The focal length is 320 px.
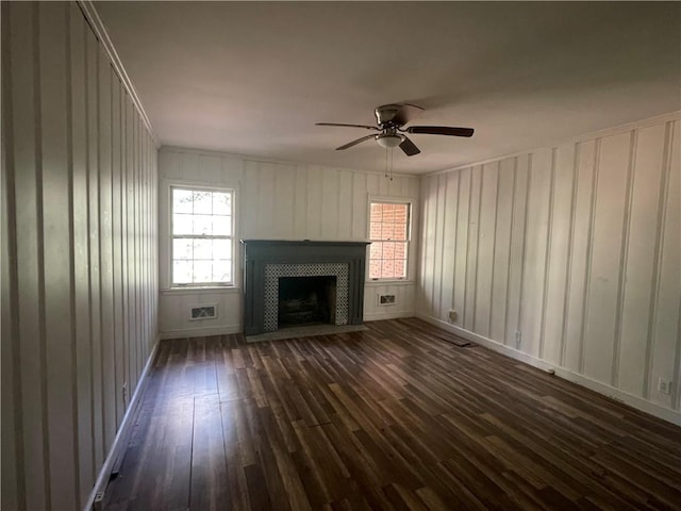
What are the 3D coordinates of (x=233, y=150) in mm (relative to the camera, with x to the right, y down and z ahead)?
(-1432, -1403, 4273)

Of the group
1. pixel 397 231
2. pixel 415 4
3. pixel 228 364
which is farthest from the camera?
pixel 397 231

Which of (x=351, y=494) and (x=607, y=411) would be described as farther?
(x=607, y=411)

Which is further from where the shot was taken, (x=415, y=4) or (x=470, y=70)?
(x=470, y=70)

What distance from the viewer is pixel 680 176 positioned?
2639mm

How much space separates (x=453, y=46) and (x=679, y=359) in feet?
10.1

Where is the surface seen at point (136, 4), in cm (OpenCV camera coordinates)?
(-98, -120, 153)

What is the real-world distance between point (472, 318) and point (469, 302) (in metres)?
0.23

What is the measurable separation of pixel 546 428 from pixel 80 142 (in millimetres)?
3564

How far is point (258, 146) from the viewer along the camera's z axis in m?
4.00

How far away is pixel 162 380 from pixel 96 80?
266cm

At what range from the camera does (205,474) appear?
196cm

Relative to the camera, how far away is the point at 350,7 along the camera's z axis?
1492 millimetres

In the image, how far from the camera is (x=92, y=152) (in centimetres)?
159

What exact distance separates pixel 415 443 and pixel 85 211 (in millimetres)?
2474

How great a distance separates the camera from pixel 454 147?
3832mm

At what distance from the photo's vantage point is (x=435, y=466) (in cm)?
208

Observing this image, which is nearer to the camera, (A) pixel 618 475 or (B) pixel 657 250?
(A) pixel 618 475

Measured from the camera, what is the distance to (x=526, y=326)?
12.9 feet

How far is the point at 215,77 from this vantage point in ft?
7.22

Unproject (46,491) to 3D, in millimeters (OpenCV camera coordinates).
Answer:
(-1065, 853, 1155)

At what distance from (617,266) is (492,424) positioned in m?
1.95

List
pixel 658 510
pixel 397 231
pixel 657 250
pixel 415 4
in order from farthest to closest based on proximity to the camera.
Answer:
1. pixel 397 231
2. pixel 657 250
3. pixel 658 510
4. pixel 415 4
